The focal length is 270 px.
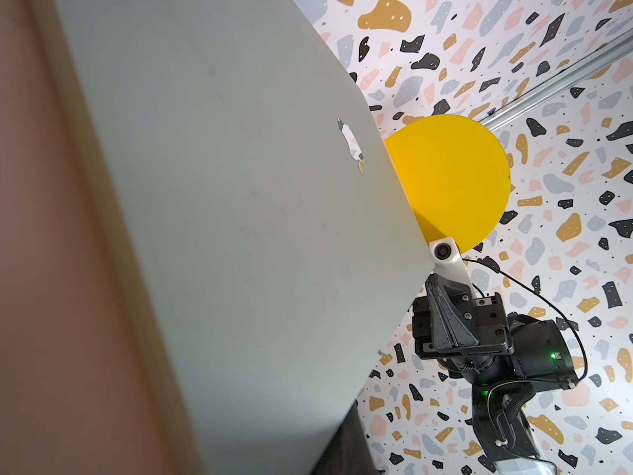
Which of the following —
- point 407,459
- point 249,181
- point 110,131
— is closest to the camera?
point 110,131

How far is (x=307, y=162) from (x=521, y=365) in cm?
33.8

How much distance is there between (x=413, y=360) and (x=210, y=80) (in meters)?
0.796

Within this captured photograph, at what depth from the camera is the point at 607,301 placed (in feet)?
1.745

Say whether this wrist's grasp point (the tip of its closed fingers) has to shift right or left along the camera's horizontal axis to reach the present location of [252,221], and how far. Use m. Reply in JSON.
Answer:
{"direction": "left", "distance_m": 0.022}

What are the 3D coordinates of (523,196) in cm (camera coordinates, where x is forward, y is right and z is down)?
(60.1, 49.1, -9.1)

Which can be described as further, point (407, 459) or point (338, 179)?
point (407, 459)

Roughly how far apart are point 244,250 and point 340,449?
0.050 meters

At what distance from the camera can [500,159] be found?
0.336 metres

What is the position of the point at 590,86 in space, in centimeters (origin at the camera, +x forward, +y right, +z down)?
(53.1, 57.5, -29.7)

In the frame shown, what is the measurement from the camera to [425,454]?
2.277 ft

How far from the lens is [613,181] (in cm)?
52.4

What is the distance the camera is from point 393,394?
741 mm

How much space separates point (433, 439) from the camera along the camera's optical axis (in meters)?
0.684

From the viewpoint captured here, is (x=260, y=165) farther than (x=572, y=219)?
No

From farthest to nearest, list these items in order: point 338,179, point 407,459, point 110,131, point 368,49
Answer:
point 407,459
point 368,49
point 338,179
point 110,131

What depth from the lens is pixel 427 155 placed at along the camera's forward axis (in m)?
0.379

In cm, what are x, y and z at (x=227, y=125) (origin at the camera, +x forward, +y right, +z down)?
(7.1, -2.2, -2.7)

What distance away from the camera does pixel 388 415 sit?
744 millimetres

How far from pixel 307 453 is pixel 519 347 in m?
0.324

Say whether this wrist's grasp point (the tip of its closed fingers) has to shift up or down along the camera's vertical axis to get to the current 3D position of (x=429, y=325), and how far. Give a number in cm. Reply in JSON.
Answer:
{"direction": "down", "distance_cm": 4.5}

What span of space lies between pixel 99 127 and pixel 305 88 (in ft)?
0.320

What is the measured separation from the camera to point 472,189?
0.353 metres

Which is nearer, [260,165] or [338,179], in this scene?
[260,165]

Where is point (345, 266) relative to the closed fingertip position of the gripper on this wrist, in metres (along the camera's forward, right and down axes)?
(0.005, 0.004, -0.043)

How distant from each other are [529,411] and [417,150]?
2.158 feet

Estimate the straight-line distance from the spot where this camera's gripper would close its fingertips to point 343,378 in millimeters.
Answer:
20
